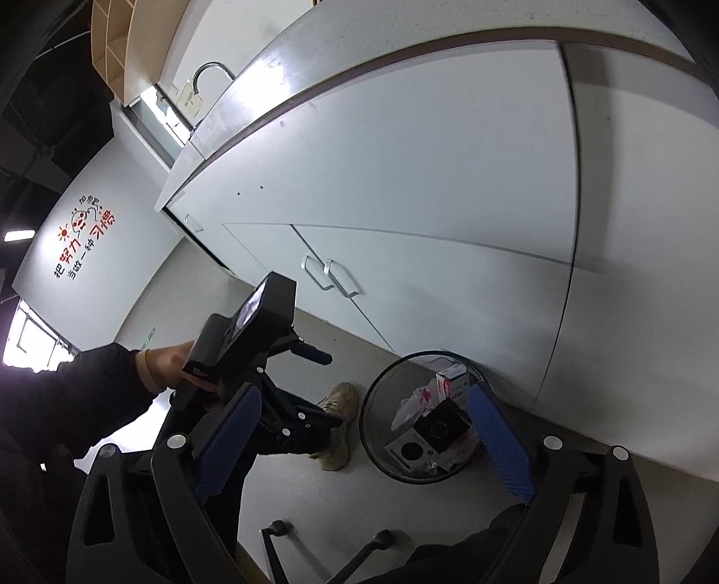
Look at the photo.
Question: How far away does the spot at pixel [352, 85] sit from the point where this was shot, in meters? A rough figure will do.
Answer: 0.12 m from the camera.

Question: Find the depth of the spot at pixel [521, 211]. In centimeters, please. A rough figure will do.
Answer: Maybe 14 cm.

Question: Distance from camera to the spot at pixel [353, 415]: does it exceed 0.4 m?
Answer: yep

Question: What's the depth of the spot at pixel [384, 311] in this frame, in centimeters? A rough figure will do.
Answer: Approximately 50 cm.

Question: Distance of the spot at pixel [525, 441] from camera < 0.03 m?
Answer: nope

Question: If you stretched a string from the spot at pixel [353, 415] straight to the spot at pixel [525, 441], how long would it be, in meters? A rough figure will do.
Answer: Somewhere around 0.71 m.

